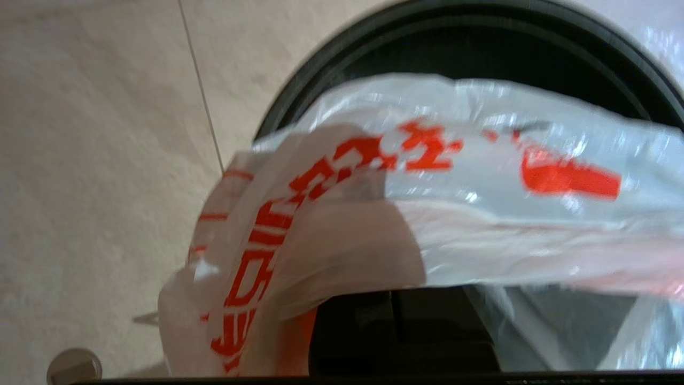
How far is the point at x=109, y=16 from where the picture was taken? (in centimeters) approximately 42.6 cm
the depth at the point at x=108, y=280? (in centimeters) approximately 41.1 cm
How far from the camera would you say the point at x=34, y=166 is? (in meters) approximately 0.407 m
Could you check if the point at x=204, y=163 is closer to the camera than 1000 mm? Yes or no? yes
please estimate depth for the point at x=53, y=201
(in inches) approximately 16.1 in
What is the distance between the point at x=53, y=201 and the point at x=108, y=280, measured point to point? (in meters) approximately 0.114 m
